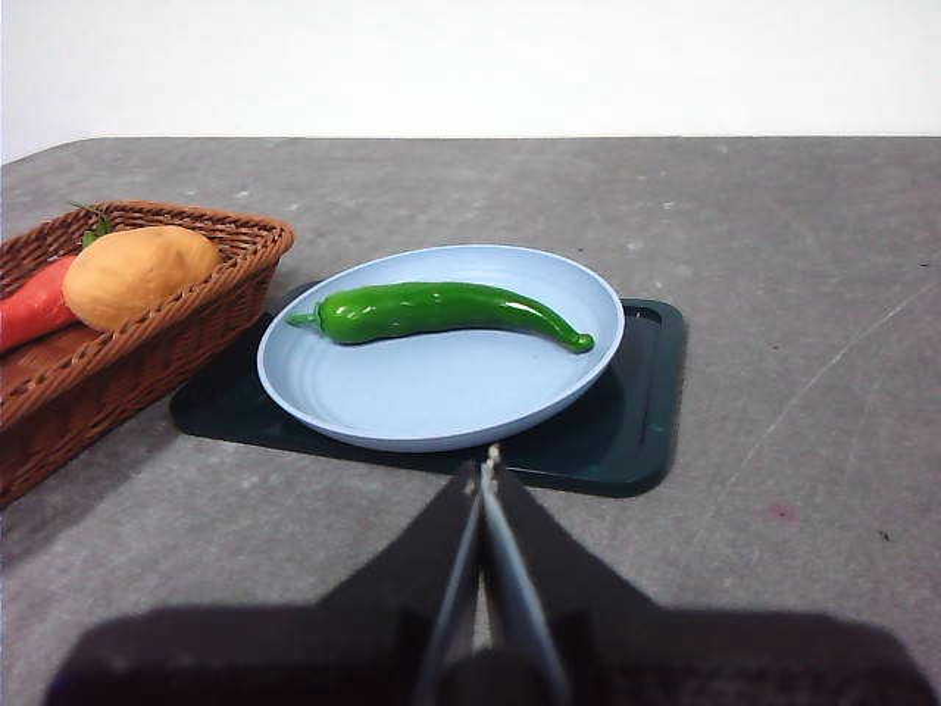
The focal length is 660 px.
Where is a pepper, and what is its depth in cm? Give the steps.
Location: (443, 309)
Edges: (312, 310), (562, 319)
Span in the image = √((562 - 312)² + (319 - 310)²) = 250 px
Actual span ≈ 14.5 cm
Distance = focal length · actual span / span in the image = 660 · 14.5 / 250 = 38.3 cm
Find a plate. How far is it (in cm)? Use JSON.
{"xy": [443, 389], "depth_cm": 35.5}
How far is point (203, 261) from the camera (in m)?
0.411
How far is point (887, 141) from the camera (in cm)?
62.1
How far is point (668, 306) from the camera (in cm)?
40.4
